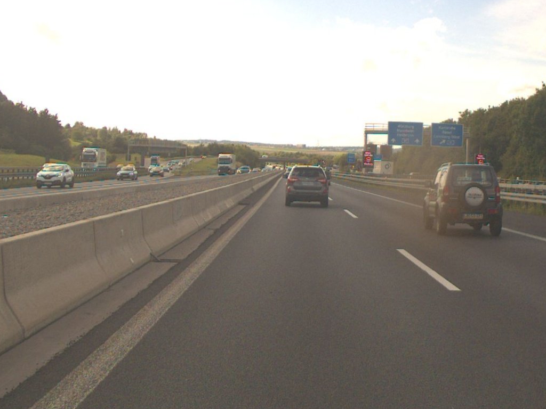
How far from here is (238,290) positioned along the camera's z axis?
11.1 meters

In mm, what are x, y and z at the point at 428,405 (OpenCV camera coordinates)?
(1033, 1273, 5716)

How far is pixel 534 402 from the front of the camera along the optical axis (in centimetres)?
585

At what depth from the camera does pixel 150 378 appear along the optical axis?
21.5 feet

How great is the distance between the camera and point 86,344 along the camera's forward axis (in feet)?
25.4

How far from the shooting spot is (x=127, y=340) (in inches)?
313

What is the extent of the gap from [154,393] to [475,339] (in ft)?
10.6

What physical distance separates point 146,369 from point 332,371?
4.74ft

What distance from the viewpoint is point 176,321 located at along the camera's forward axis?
8.94m

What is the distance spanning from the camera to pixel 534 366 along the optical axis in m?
6.92

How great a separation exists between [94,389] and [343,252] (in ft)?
35.5

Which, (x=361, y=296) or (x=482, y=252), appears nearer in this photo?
(x=361, y=296)

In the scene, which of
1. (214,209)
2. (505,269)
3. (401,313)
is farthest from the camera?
(214,209)

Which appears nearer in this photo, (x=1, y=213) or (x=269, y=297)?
(x=269, y=297)

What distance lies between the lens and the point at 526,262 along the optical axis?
48.6 ft

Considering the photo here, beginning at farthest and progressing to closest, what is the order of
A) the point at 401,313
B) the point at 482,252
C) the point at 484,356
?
the point at 482,252, the point at 401,313, the point at 484,356

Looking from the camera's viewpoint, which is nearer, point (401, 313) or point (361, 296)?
point (401, 313)

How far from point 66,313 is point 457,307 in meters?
4.35

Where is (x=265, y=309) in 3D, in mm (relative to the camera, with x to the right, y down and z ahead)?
(-76, 1110, 9653)

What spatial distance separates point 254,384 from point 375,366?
1.14 m

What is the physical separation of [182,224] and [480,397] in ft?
46.4

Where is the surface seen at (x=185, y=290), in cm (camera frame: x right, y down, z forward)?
(-111, 105, 1114)

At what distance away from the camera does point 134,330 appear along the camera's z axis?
843 cm
